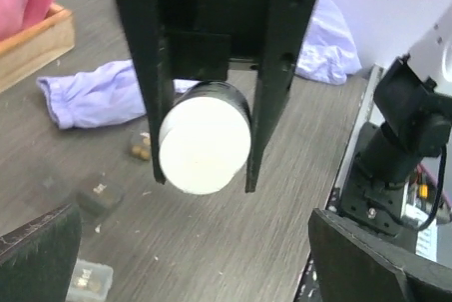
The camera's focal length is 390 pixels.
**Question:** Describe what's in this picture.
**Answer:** A dark two-jawed gripper holds a cylindrical object with a round white end above a grey wood-look surface, with pale purple cloth, small clear containers and part of a wooden box around it, and a robot arm on the right.

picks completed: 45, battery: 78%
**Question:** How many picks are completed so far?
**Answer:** 45 picks are completed.

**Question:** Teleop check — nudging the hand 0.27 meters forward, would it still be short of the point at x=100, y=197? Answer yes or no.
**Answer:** No

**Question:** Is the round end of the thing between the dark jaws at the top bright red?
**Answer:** No, the round end facing the camera is white.

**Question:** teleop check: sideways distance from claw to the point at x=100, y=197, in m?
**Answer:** 0.09 meters left

